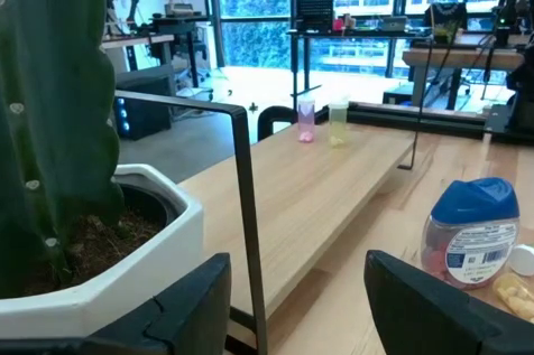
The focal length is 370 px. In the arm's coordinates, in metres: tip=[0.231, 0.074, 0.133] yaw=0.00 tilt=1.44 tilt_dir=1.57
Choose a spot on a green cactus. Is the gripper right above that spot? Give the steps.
Green cactus: at (25, 241)
Where the gripper would land: below the picture
Error right in the picture ≈ -0.111 m
Error up in the picture ≈ 0.039 m
Picture right, in the arm's axes = (cos(yaw), sin(yaw)) = (cos(0.00), sin(0.00)) = (1.000, 0.000)
Picture up, in the arm's axes = (-sin(yaw), cos(yaw)) = (0.000, 1.000)
Move = error right · picture right + error up · picture up = -0.111 · (1.000, 0.000) + 0.039 · (0.000, 1.000) = (-0.111, 0.039) m
Target = tip + move = (0.231, 0.074) + (-0.111, 0.039) = (0.120, 0.113) m
Length of the move = √((-0.111)² + 0.039²) = 0.118 m
Lined up (within 0.02 m)? 0.118 ≥ 0.02, so no
